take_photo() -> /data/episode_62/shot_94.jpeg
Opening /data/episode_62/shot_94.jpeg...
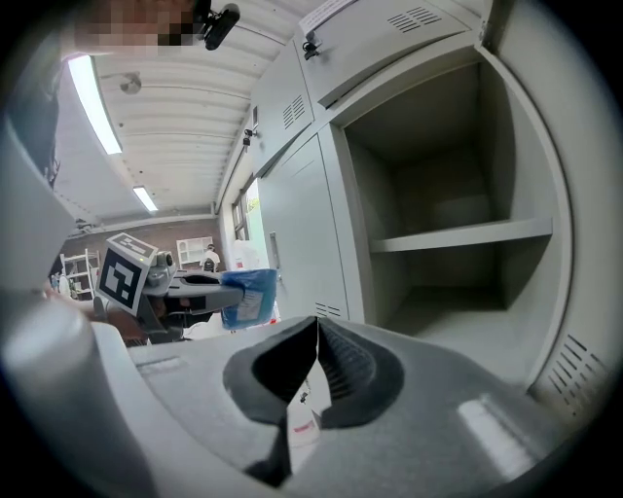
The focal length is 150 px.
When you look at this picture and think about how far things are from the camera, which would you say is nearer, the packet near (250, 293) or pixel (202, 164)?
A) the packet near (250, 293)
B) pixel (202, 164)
A
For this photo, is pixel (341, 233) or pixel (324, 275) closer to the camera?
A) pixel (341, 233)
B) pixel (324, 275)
A
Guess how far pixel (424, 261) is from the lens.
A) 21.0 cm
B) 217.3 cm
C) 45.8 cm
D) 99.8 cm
C
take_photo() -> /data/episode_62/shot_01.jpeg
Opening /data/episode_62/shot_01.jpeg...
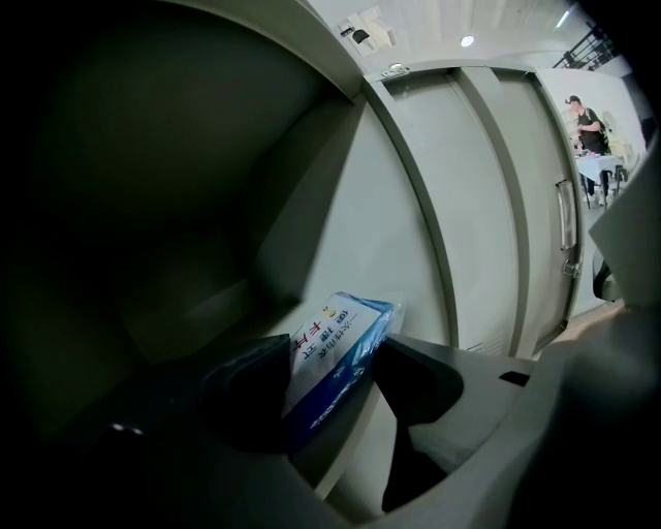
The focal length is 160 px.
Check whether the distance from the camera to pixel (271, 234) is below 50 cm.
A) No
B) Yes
B
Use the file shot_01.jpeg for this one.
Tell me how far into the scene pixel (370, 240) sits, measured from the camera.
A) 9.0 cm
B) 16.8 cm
B
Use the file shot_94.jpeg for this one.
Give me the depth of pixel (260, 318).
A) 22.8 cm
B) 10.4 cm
A
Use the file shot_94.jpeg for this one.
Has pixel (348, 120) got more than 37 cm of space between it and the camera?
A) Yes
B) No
B
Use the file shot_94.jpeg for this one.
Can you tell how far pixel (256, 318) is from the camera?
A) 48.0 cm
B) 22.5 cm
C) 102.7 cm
B
